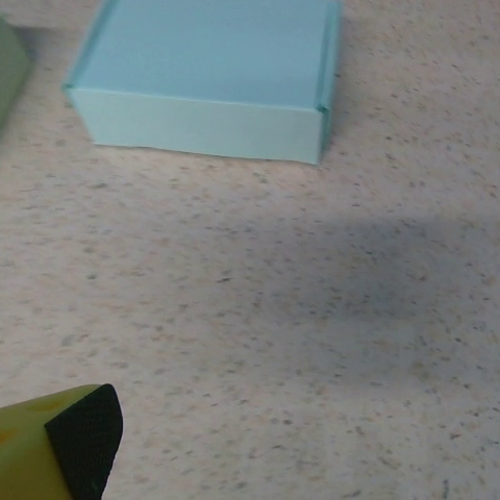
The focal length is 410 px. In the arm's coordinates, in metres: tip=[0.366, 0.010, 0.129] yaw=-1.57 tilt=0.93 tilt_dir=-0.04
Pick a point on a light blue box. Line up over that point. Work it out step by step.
Light blue box: at (211, 77)
Spot straight below the gripper: (305, 435)
Offset right in the picture ~ -0.056 m
Offset up in the picture ~ 0.187 m
Picture right, in the arm's axes = (cos(yaw), sin(yaw)) = (cos(-1.57), sin(-1.57)) = (0.001, -1.000)
Picture up, in the arm's axes = (-sin(yaw), cos(yaw)) = (1.000, 0.001)
Move = offset right * picture right + offset up * picture up = -0.056 * (0.001, -1.000) + 0.187 * (1.000, 0.001) = (0.187, 0.056) m
Target = tip + move = (0.366, 0.010) + (0.187, 0.056) = (0.553, 0.066) m
Length of the move = sqrt(0.187**2 + 0.056**2) = 0.195 m
Lined up before the move (within 0.02 m)? 0.195 >= 0.02, so no
